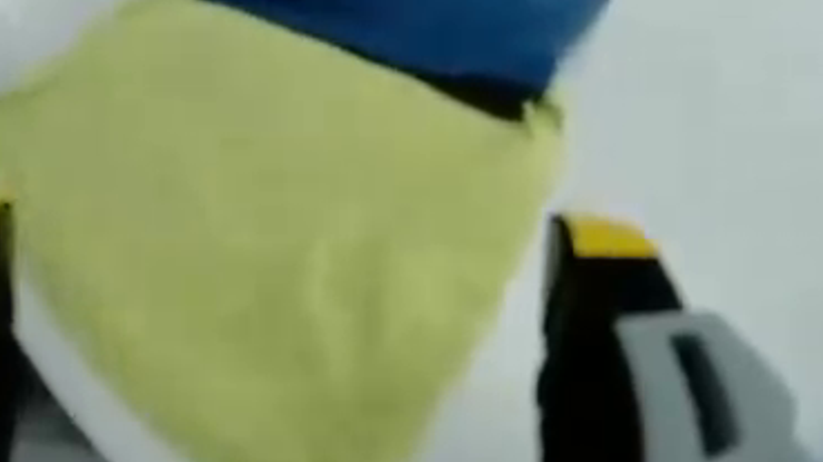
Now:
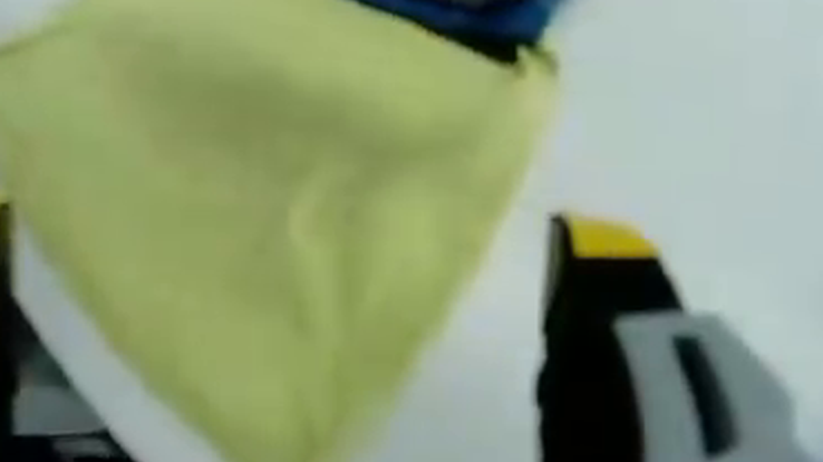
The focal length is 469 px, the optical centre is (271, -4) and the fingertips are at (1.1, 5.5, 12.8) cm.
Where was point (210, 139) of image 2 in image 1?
[216, 194]
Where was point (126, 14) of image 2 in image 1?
[124, 64]
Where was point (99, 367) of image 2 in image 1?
[112, 420]
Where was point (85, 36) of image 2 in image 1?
[84, 88]
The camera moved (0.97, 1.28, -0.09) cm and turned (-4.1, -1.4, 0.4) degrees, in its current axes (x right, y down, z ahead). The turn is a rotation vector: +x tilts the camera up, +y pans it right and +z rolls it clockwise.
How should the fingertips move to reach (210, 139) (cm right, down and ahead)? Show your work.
In image 1: (216, 194)
Lens distortion: too large to triangulate
Estimated depth ≈ 23.4 cm
Right of the camera ≈ -3.1 cm
Down from the camera ≈ 7.4 cm
Offset = (right, down, depth) - fingertips = (-3.1, 7.4, 23.4) - (1.1, 5.5, 12.8) = (-4.2, 1.9, 10.6) cm
Between the fingers? no
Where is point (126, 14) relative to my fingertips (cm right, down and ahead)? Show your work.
In image 1: (124, 64)
Lens distortion: too large to triangulate
Estimated depth ≈ 34.5 cm
Right of the camera ≈ -11.1 cm
Down from the camera ≈ 1.4 cm
Offset = (right, down, depth) - fingertips = (-11.1, 1.4, 34.5) - (1.1, 5.5, 12.8) = (-12.2, -4.1, 21.7) cm
Between the fingers? no
